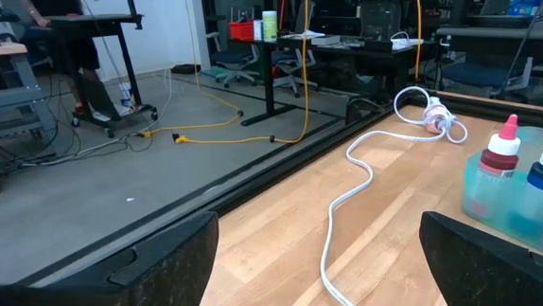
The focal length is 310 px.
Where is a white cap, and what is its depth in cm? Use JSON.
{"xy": [504, 147], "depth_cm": 31.7}
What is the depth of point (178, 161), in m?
2.225
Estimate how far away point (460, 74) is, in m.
2.599
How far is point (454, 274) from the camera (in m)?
0.087
